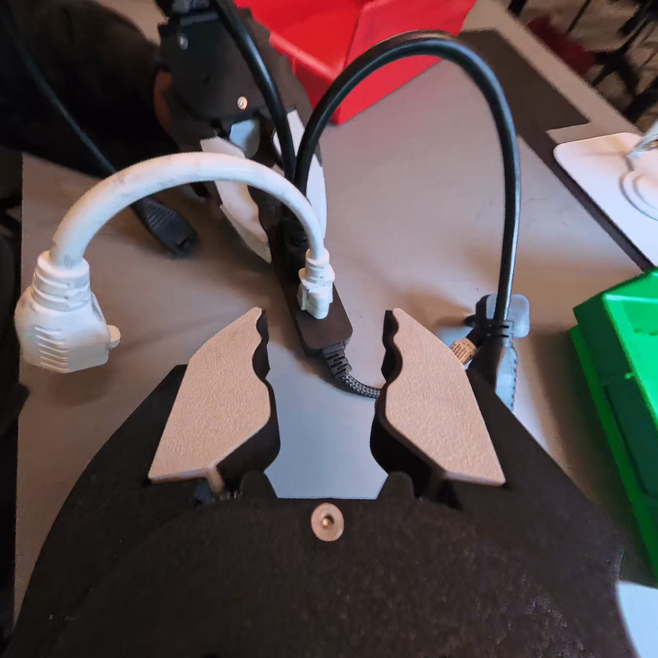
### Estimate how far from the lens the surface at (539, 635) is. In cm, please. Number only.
3.8

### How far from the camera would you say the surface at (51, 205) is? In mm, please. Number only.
250

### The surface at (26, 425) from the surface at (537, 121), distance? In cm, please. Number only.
63.4

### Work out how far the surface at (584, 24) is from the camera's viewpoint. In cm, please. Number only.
231.7

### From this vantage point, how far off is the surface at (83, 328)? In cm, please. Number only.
11.7

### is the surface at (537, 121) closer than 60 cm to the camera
Yes.

